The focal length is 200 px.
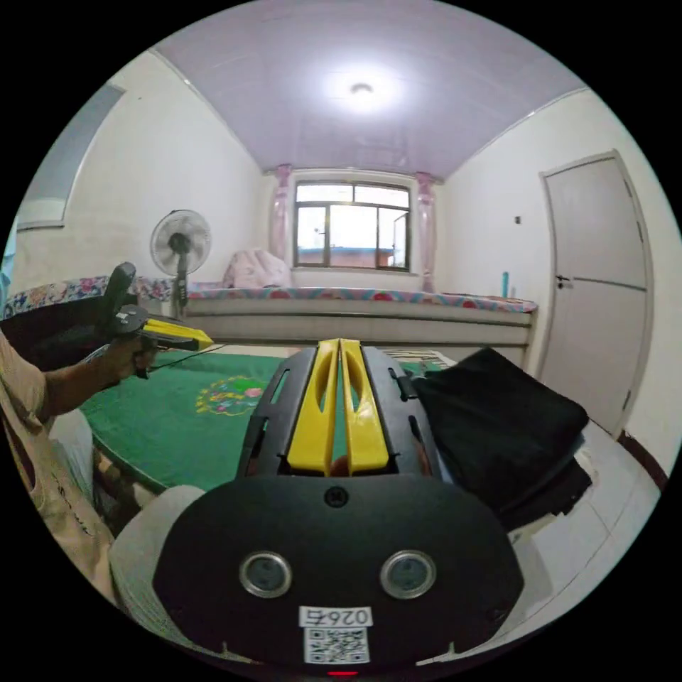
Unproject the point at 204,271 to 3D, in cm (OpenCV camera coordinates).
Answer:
(-177.4, -96.5, 209.6)

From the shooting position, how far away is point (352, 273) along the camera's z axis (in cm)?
375.9

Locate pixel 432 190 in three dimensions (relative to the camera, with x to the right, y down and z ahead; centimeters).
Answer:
(190.6, -328.3, 320.6)

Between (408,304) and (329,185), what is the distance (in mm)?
3365

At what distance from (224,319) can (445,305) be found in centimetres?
221.3

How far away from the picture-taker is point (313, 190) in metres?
3.331

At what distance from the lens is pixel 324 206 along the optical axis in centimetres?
346.0

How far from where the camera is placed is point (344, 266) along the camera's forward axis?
3.888 m

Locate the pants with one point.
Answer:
[497, 419]

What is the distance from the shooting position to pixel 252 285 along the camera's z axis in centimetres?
253.5

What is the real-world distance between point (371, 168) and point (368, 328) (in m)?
3.629

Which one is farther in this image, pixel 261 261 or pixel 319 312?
pixel 261 261

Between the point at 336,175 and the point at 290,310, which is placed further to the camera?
the point at 336,175

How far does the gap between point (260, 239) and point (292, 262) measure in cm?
79.5

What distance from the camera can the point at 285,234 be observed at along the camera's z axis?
3408mm

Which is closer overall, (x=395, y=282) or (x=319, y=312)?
(x=319, y=312)

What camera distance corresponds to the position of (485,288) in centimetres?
260.8

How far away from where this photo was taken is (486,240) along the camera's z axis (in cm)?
241.5
